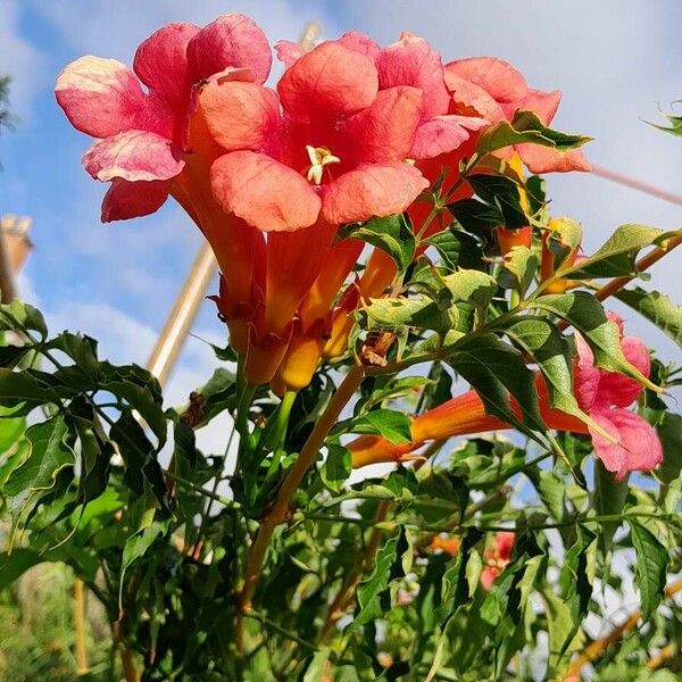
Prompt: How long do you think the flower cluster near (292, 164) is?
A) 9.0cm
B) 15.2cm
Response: B

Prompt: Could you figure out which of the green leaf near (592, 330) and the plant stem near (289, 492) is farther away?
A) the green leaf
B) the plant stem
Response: B

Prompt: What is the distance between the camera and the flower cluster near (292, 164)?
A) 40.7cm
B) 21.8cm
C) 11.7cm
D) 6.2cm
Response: A

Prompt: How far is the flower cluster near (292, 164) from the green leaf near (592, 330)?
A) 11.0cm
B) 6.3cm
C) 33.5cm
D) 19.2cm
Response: A

